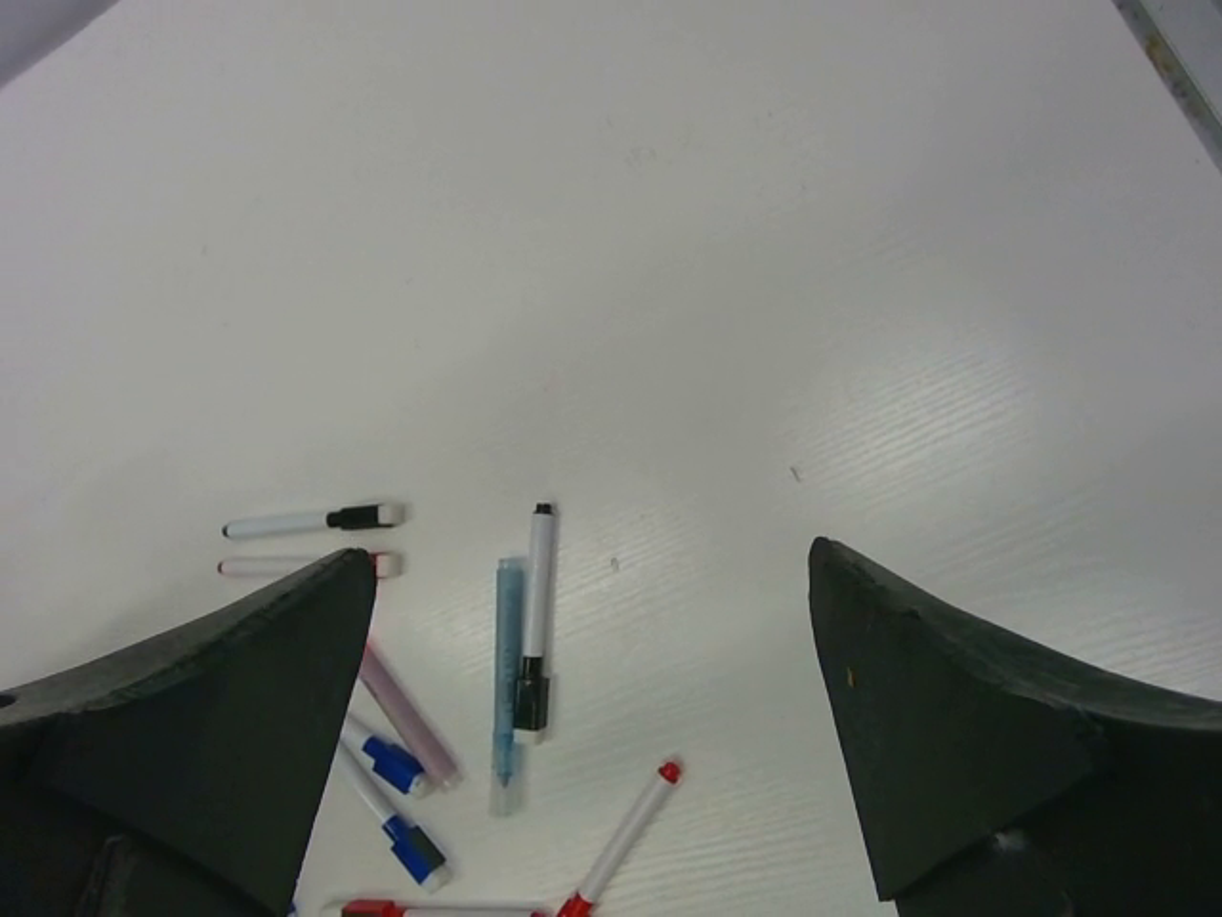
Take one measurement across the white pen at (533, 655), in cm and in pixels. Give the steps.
Physical size ~ 10.8 cm
Opposite edges: (530, 742), (539, 505)
Size in the image = sqrt((539 - 530)**2 + (742 - 505)**2) = 237 px
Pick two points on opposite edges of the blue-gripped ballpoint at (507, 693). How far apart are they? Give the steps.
Physical size ~ 11.9 cm
Opposite edges: (505, 814), (510, 558)
Size in the image = sqrt((510 - 505)**2 + (814 - 558)**2) = 256 px
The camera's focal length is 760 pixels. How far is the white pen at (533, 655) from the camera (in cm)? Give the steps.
Depth = focal length * physical size / size in the image = 760 * 10.8 / 237 = 34.6 cm
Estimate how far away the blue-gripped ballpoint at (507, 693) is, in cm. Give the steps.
Depth = focal length * physical size / size in the image = 760 * 11.9 / 256 = 35.3 cm
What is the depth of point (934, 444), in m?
0.311
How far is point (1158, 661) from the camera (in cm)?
28.0
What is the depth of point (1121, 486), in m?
0.289
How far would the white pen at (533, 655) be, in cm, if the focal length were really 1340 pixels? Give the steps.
Depth = focal length * physical size / size in the image = 1340 * 10.8 / 237 = 61.1 cm
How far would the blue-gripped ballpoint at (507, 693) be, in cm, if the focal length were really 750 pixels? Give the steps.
Depth = focal length * physical size / size in the image = 750 * 11.9 / 256 = 34.9 cm
